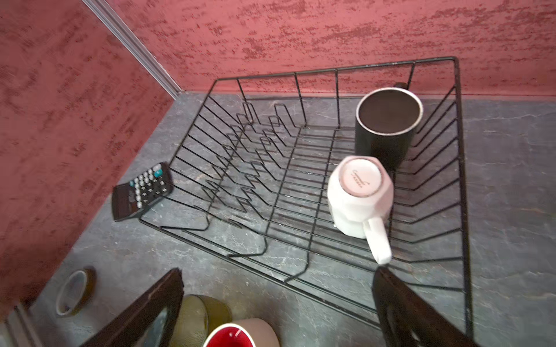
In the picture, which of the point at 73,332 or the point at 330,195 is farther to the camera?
the point at 73,332

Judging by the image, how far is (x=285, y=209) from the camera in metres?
0.360

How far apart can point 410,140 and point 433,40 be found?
19.4cm

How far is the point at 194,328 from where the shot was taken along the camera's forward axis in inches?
10.83

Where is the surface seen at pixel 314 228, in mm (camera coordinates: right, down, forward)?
(69, 98, 340)

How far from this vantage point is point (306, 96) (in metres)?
0.504

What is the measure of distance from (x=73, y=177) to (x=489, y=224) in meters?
0.938

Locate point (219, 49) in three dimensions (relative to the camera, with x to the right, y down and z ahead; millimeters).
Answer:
(-149, -302, 526)

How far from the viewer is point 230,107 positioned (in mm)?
596

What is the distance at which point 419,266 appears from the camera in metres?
0.274

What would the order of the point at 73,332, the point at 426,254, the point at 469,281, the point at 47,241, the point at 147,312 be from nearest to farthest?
the point at 147,312 → the point at 469,281 → the point at 426,254 → the point at 73,332 → the point at 47,241

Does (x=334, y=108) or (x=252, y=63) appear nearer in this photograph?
(x=334, y=108)

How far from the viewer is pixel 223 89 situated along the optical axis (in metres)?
0.653

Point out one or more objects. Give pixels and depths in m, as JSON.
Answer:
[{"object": "dish rack", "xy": [255, 168], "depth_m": 0.452}]

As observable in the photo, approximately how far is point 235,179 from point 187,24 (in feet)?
1.291

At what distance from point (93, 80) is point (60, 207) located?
358mm

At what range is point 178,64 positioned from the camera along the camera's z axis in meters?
0.651

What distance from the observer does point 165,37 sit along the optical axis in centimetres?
57.2
